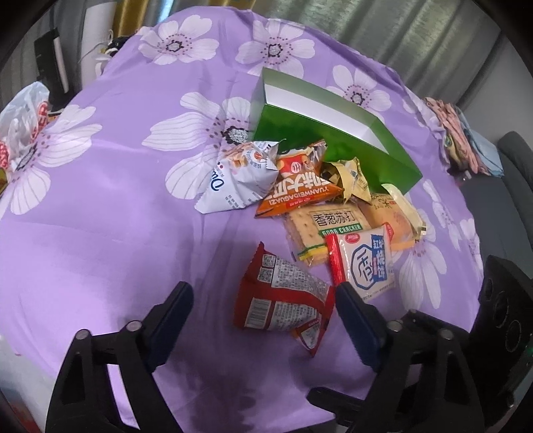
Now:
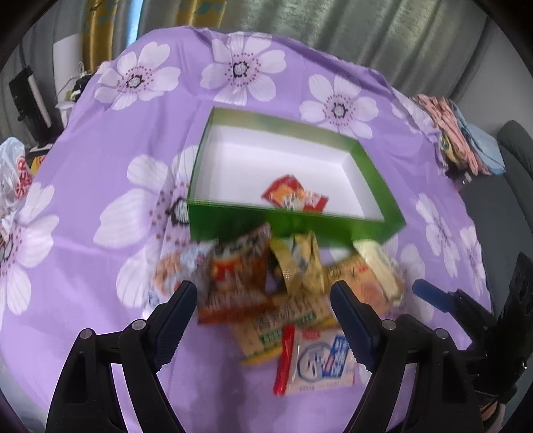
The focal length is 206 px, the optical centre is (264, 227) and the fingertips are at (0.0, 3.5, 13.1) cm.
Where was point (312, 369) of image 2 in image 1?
[364, 276]
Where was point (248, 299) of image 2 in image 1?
[318, 182]
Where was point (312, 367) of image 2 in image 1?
[363, 273]
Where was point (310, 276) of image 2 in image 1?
[359, 187]
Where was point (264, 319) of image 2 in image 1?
[321, 218]
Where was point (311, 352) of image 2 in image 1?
[358, 256]
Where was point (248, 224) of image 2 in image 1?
[302, 143]
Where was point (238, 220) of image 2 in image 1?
[296, 135]
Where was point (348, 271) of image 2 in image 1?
[382, 200]
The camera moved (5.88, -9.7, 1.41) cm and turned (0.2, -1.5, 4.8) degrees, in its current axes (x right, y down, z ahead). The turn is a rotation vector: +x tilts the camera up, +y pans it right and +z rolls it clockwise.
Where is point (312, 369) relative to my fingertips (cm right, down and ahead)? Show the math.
Same point in image 1: (364, 276)
Lens distortion: too large to triangulate
Depth by eye: about 15.2 cm
Right of the camera: about 4.4 cm
Down from the camera: about 13.0 cm
Offset = (right, down, depth) - fingertips = (4.4, 13.0, 15.2) - (0.0, 3.5, 13.1) = (4.4, 9.5, 2.1) cm
Between the fingers? no
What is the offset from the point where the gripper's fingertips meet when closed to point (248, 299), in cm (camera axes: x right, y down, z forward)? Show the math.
Same point in image 1: (318, 182)
Lens distortion: small
Without the rotation = (318, 182) rotated by (-0.2, 1.5, -4.8) degrees = (320, 178)
Parallax in y = 178 - 299 = -121 px
Pixels from centre = 178 - 227 = -49 px
Depth = (focal length * move down - pixels from centre * move ahead) / parallax = (206 * (-9.7) - (-49) * 1.41) / (-121) = (-1998.2 - (-69.09)) / (-121) = -1929.11 / (-121) = 15.9 cm
Right of the camera: about -1.4 cm
Down from the camera: about 5.9 cm
Offset = (right, down, depth) - fingertips = (-1.4, 5.9, 15.9) - (0.0, 3.5, 13.1) = (-1.4, 2.4, 2.8) cm
Between the fingers? no
